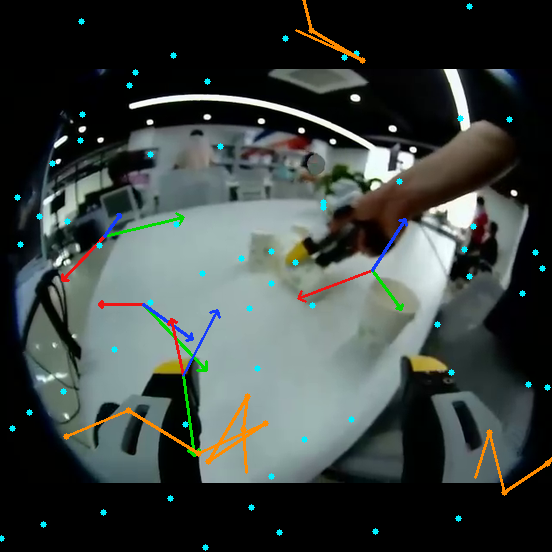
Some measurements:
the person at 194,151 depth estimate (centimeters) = 165.0
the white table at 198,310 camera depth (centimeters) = 27.0
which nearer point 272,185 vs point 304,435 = point 304,435
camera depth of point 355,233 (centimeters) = 28.1
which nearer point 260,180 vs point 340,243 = point 340,243
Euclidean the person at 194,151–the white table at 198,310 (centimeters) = 247.0
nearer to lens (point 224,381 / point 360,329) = point 224,381
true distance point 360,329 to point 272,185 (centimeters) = 319.8
